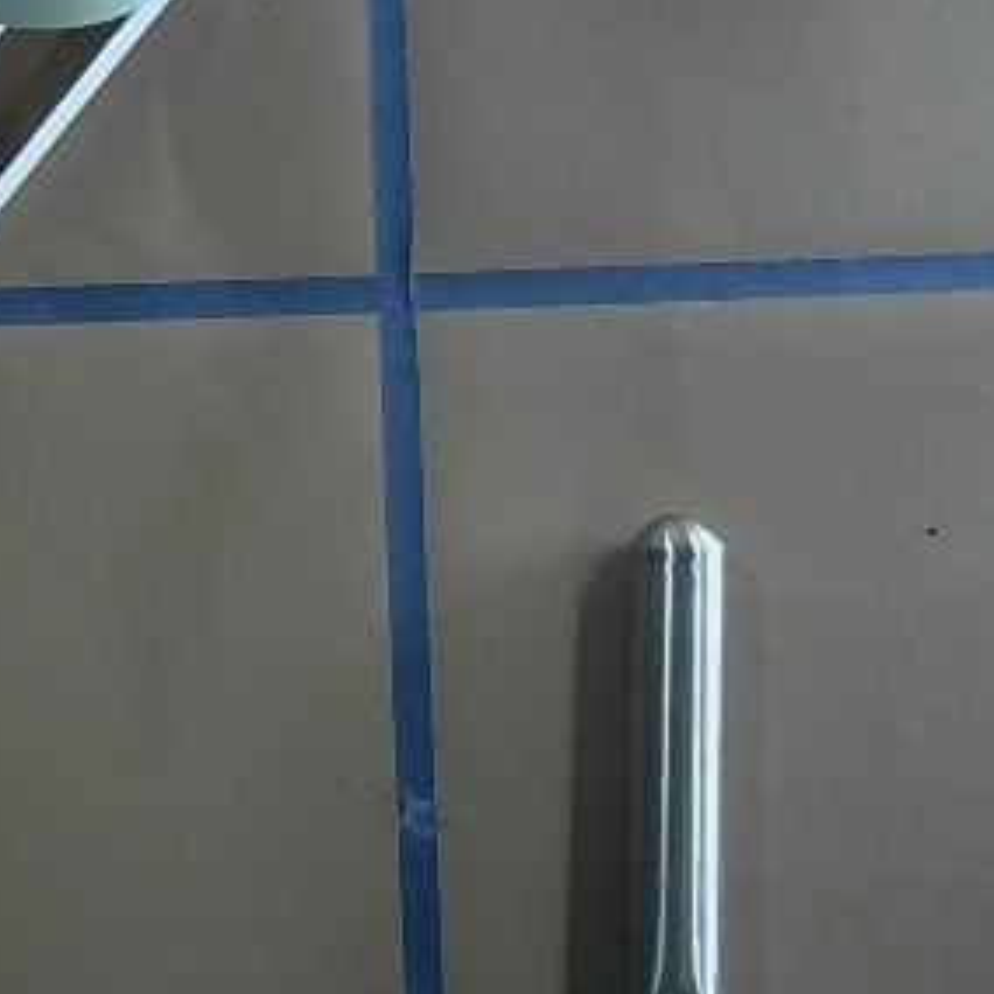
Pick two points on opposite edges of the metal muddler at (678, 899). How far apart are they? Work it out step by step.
True size ≈ 2.1 cm
Edges: (630, 899), (717, 899)
Size in pixels = 717 - 630 = 87 px
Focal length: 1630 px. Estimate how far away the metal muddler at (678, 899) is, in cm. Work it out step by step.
Depth = focal length * true size / size in pixels = 1630 * 2.1 / 87 = 39.3 cm
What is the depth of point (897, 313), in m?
0.422
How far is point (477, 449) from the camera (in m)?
0.419
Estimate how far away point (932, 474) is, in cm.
42.1
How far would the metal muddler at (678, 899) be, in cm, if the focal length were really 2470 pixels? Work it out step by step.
Depth = focal length * true size / size in pixels = 2470 * 2.1 / 87 = 59.6 cm
